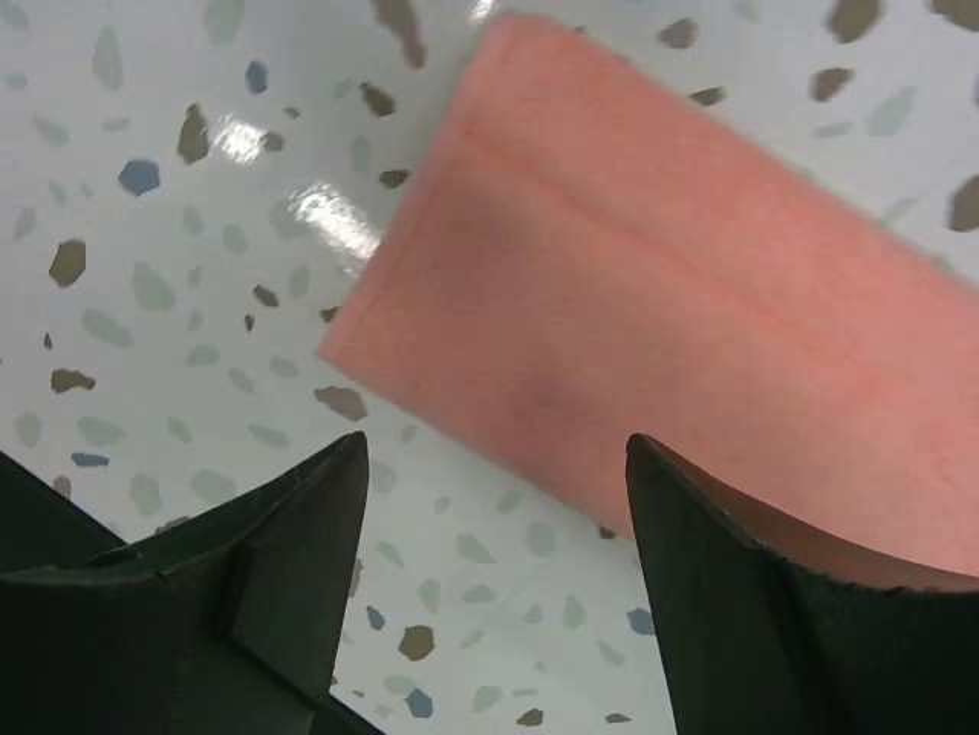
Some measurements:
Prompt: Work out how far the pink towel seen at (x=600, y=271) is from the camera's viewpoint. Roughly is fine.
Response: 20 cm or so.

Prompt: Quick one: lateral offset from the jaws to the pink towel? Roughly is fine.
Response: 3 cm right, more or less.

